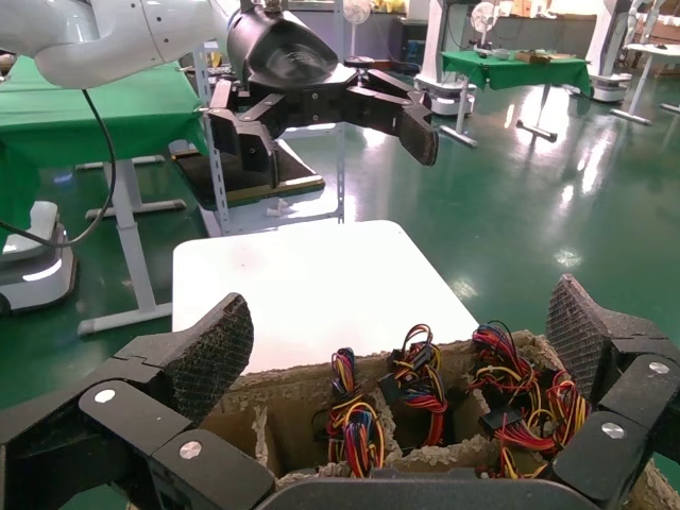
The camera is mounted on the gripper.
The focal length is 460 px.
Say the depth of the spot at pixel (505, 125). I need it in feet. No need to be exact.
13
Range to the spot at pixel (487, 274), in feet? No need to be exact.
7
Can you tell me which is farther away, the spot at pixel (639, 273) or the spot at pixel (49, 103)?
spot at pixel (639, 273)
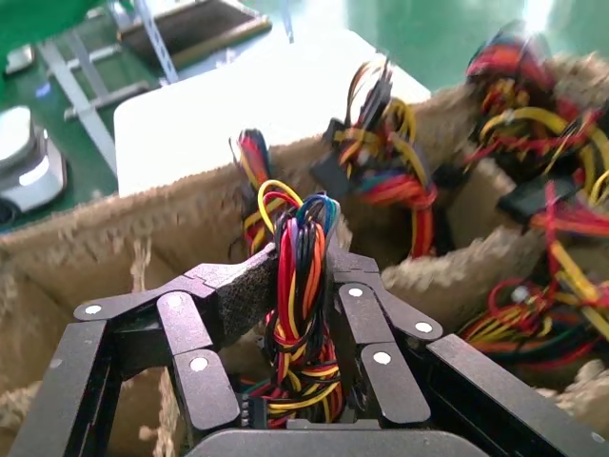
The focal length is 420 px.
Say the depth of the spot at pixel (112, 102). I need it in feet. No need to be exact.
7
Range to the spot at pixel (82, 137), in feet? No need to be exact.
7
Can you tell me which is farther away, the spot at pixel (580, 204) or the spot at pixel (69, 185)?
spot at pixel (69, 185)
